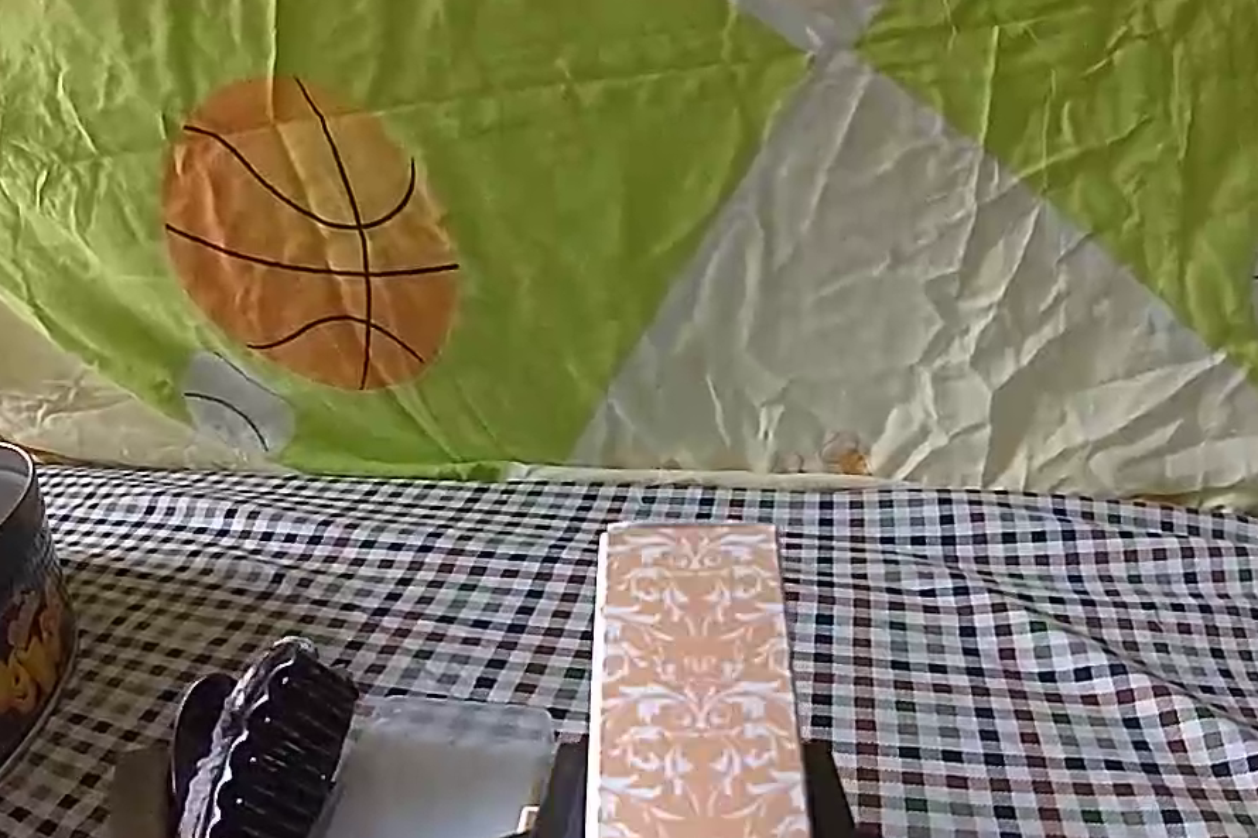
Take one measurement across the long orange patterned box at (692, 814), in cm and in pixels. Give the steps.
Real span ≈ 2.4 cm
Opposite edges: (588, 819), (806, 809)
Span in the image = √((806 - 588)² + (819 - 809)²) = 218 px
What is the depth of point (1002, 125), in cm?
33.1
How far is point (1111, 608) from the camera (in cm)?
32.6
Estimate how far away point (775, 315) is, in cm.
38.6
